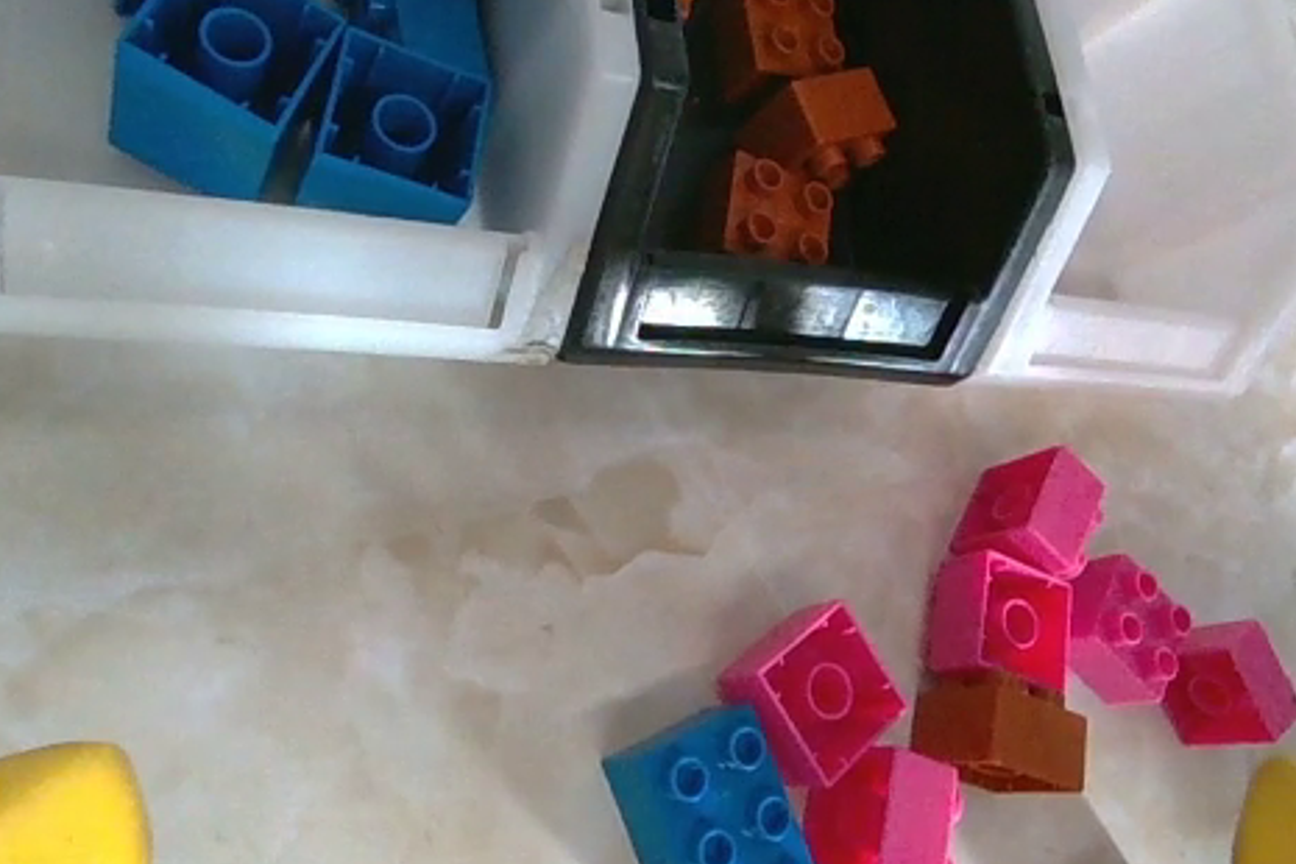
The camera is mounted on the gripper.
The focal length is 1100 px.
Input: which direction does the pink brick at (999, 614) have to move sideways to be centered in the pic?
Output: left
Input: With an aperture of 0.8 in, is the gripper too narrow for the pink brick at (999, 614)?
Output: yes
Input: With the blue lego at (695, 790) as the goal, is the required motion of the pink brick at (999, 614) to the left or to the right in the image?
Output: left
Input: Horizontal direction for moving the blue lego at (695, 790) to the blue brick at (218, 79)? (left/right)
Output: left
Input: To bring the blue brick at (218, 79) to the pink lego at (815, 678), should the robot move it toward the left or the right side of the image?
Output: right
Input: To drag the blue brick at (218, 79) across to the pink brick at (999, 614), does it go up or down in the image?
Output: down
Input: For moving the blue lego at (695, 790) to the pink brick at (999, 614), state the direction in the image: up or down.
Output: up
